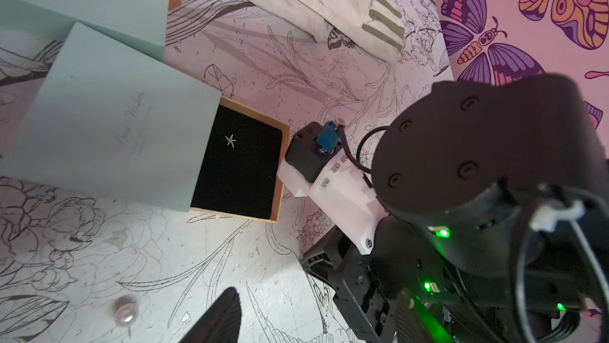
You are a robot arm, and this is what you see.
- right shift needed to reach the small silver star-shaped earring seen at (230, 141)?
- no
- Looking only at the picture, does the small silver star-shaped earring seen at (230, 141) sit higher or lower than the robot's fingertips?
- higher
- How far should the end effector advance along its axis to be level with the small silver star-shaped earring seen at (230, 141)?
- approximately 13.8 cm
